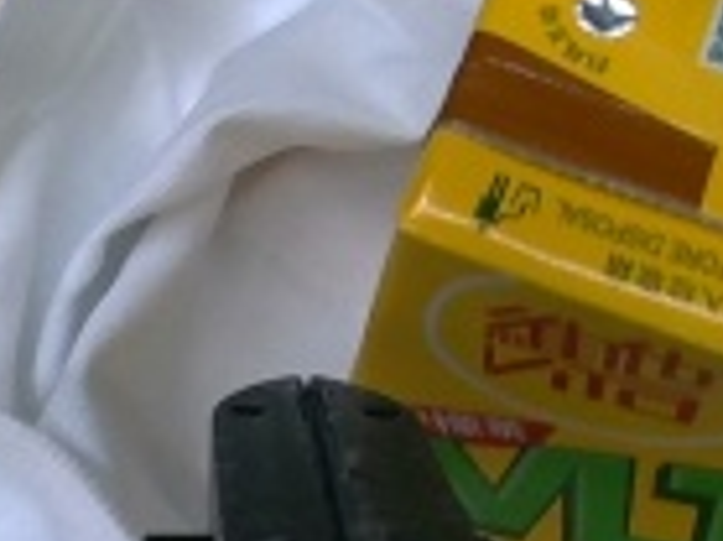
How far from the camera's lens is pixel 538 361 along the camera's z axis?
0.359ft

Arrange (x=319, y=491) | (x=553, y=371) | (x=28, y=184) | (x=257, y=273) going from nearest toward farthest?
1. (x=319, y=491)
2. (x=553, y=371)
3. (x=28, y=184)
4. (x=257, y=273)

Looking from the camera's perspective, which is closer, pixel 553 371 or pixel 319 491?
pixel 319 491

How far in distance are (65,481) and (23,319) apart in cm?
4.3

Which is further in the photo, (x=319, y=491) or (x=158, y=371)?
(x=158, y=371)

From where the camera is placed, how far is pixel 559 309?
0.342ft

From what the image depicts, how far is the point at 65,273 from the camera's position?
181 mm

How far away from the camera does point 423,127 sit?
0.196 metres

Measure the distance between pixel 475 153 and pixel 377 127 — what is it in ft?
0.297

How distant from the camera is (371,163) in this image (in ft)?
0.722

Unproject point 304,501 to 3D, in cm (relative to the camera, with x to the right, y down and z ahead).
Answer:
(-0.4, 1.7, 8.3)

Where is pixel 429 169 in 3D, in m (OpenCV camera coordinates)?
(0.006, -0.009, 0.105)

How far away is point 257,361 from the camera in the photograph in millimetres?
207

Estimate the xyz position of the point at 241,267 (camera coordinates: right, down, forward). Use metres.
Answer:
(-0.023, 0.000, 0.211)

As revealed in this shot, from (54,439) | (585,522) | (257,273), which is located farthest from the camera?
(257,273)

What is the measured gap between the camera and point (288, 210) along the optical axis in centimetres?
21.8

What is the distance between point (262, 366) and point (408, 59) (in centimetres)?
6.0

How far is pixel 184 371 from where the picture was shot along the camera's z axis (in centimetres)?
19.7

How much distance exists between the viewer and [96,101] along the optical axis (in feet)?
0.654

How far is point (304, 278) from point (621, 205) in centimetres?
11.6

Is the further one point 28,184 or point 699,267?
point 28,184

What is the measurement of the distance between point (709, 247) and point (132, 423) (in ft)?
0.349

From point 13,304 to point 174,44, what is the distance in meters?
0.061
